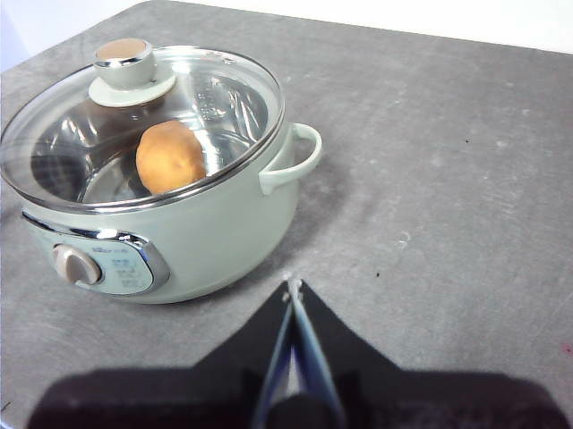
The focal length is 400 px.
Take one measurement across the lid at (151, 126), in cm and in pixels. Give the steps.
True size: about 23.5 cm
Edge pixels: (8, 126), (278, 126)
Size in pixels = 278 - 8 = 270 px
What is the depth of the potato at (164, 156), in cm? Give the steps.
True size: about 6.1 cm
Edge pixels: (136, 166), (200, 145)
Size in pixels = sqrt((200 - 136)^2 + (166 - 145)^2) = 67 px
Distance = focal length * true size / size in pixels = 400 * 6.1 / 67 = 36.4 cm
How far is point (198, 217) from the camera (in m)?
0.29
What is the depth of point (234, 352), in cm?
8.4
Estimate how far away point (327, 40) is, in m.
0.74
